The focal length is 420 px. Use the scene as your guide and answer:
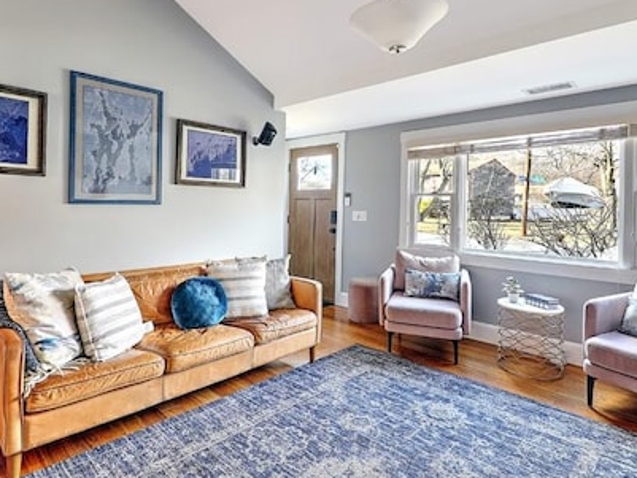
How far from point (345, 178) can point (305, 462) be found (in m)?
3.54

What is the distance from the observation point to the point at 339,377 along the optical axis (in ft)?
10.3

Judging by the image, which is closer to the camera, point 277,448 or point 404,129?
point 277,448

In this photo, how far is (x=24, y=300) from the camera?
2.13 m

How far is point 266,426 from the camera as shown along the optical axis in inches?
96.0

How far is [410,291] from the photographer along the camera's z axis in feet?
12.8

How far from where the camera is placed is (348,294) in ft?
16.2

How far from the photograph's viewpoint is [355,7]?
2733mm

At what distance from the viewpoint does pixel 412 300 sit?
371 centimetres

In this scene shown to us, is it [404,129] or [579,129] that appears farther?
[404,129]

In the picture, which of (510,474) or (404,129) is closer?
(510,474)

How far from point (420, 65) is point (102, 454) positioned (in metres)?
3.06

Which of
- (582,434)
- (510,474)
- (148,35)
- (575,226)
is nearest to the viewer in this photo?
(510,474)

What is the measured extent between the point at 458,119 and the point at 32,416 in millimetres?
4003

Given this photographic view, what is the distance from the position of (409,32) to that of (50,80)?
2.33 m

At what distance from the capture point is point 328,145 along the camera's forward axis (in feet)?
17.4

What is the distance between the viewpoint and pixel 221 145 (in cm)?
365

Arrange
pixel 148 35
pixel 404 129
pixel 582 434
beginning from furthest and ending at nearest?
1. pixel 404 129
2. pixel 148 35
3. pixel 582 434

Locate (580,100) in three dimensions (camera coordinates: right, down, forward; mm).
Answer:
(2142, -1148, 3459)

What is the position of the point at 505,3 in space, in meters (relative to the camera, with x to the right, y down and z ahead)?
(1.10, -1.40, 2.42)

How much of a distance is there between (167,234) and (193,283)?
23.7 inches

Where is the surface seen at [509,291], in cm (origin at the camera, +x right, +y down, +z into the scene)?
(157, 42, 360)

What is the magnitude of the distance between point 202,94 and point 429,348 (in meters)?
2.98
